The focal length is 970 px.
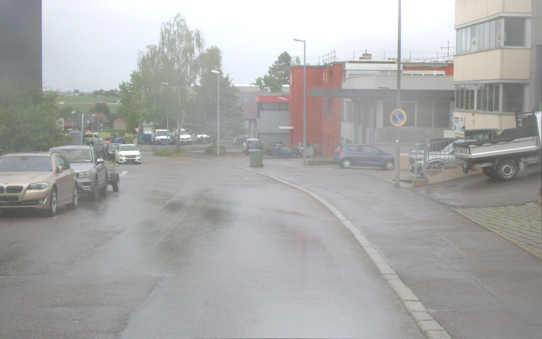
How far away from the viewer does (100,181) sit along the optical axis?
91.8 feet

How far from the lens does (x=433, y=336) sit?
8.00m

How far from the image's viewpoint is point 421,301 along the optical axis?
380 inches

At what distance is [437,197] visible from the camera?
88.8ft

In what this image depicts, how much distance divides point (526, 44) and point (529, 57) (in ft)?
2.16

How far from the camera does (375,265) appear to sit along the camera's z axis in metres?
12.6

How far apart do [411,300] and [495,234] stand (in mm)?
6386

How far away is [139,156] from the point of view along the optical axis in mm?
75584

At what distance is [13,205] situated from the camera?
21147 millimetres

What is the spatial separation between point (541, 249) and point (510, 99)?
117ft

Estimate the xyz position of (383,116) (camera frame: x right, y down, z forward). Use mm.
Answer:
(8349, -3587, 70651)

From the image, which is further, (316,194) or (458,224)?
(316,194)

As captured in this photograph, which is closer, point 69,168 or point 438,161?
point 69,168

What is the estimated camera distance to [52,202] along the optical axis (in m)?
21.4

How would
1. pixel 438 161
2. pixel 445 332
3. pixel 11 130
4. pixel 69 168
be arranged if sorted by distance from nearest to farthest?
pixel 445 332 < pixel 69 168 < pixel 11 130 < pixel 438 161

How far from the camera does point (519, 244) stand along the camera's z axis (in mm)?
14237

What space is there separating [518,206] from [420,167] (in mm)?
17138

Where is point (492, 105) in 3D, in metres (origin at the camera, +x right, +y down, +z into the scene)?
(11.97, -3.21, 51.86)

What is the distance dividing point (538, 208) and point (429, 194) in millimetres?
6667

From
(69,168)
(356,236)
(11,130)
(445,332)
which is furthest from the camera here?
(11,130)

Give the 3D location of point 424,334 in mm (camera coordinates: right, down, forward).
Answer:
(1312, 1419, 8192)

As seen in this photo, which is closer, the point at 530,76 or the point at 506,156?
the point at 506,156

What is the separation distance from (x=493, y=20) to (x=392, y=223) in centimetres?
3524
